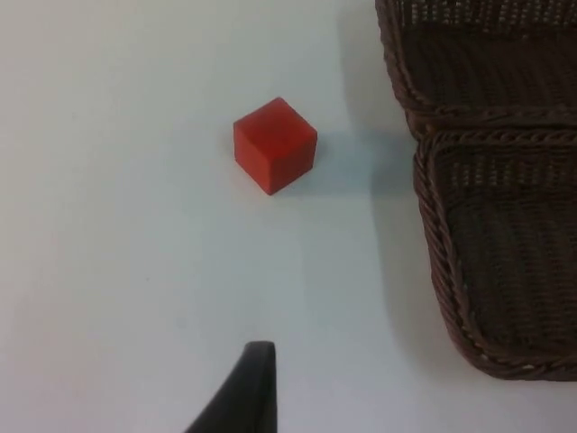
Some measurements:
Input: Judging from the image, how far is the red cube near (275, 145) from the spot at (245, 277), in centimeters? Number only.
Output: 10.5
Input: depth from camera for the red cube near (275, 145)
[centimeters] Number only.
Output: 42.9
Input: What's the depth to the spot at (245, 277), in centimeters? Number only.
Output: 42.5
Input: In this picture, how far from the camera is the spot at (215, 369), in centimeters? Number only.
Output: 38.8
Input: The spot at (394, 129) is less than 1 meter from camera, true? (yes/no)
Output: Yes
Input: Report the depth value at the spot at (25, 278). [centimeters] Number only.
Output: 41.2
